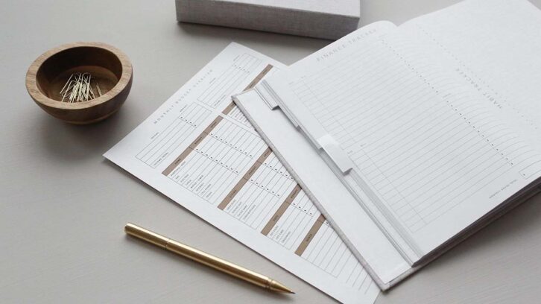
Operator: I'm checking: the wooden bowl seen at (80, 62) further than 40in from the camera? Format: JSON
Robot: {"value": false}
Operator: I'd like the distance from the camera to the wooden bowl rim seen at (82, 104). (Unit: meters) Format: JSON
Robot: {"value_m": 0.581}
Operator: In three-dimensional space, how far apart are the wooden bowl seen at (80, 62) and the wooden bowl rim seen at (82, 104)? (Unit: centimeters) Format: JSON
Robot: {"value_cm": 6.5}
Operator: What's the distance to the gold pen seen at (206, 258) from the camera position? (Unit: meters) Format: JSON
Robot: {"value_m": 0.549}
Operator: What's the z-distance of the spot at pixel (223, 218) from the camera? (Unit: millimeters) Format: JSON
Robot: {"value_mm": 573}
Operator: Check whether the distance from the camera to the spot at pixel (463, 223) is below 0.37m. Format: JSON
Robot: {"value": false}
